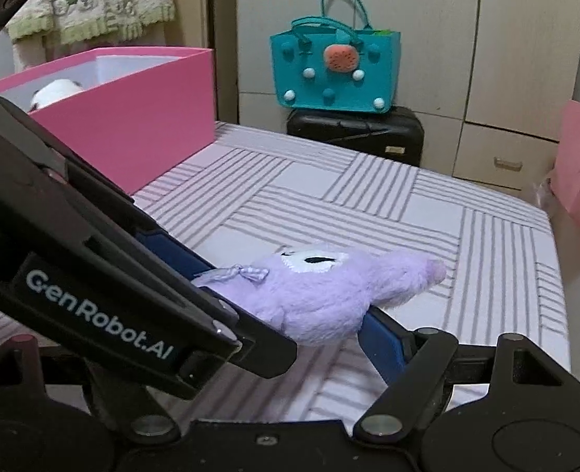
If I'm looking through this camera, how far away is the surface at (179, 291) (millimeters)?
101
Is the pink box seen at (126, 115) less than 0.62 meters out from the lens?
yes
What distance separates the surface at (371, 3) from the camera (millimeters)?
916
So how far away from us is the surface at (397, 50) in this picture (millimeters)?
912
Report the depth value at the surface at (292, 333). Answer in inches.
5.3
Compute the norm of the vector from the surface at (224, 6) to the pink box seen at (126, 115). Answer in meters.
0.974
